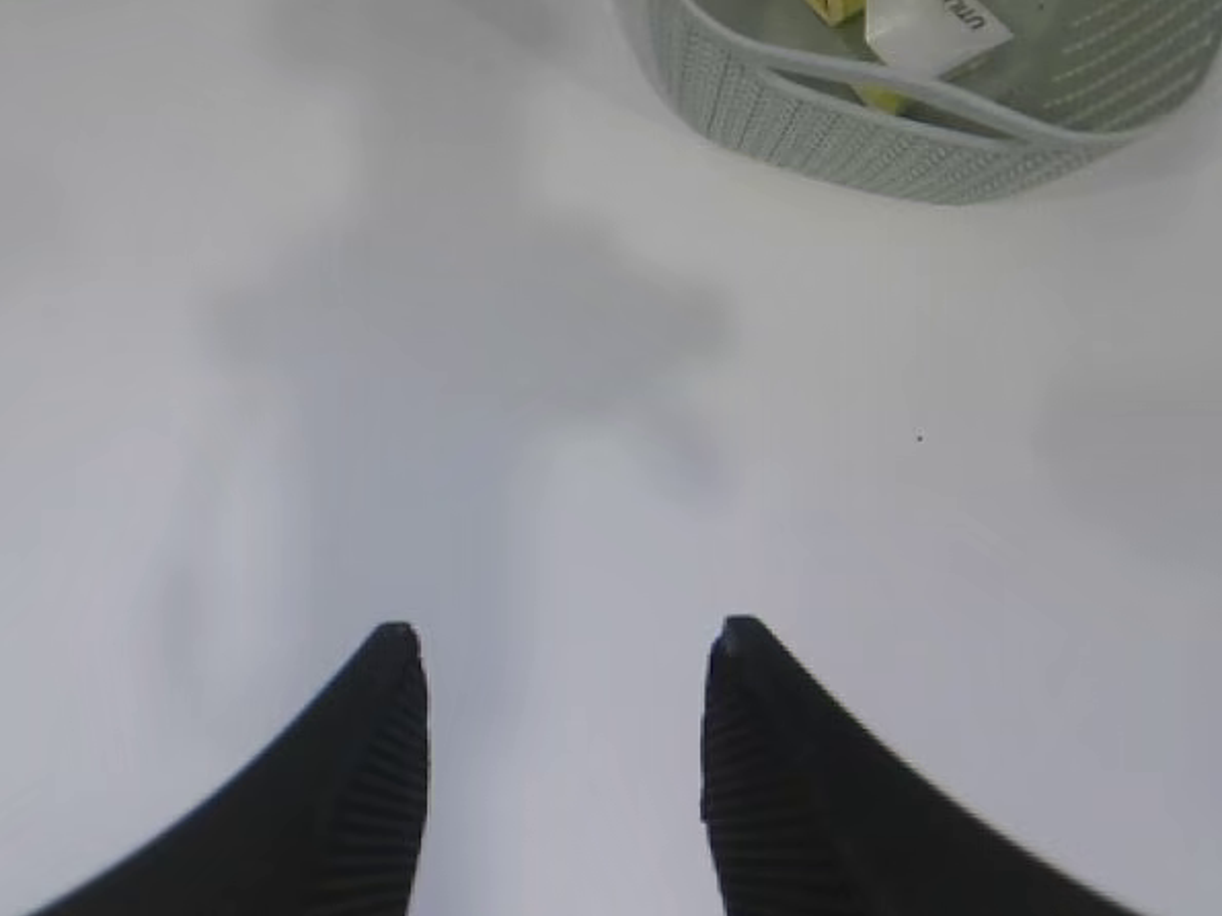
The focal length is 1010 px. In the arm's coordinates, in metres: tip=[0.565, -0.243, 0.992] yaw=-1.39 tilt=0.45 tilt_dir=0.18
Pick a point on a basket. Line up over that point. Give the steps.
Basket: at (1103, 60)
Going straight down, the gripper lands at: (550, 531)
Gap right in the picture ~ 0.168 m
Gap up in the picture ~ 0.143 m
Picture right, in the arm's axes = (cos(yaw), sin(yaw)) = (cos(-1.39), sin(-1.39)) = (0.180, -0.984)
Picture up, in the arm's axes = (-sin(yaw), cos(yaw)) = (0.984, 0.180)
Move = gap right * picture right + gap up * picture up = 0.168 * (0.180, -0.984) + 0.143 * (0.984, 0.180) = (0.171, -0.140) m
New position = tip + move = (0.565, -0.243) + (0.171, -0.140) = (0.736, -0.383) m
Length of the move = sqrt(0.171**2 + (-0.140)**2) = 0.221 m
Lined up before moving (within 0.02 m)? 0.221 >= 0.02, so no
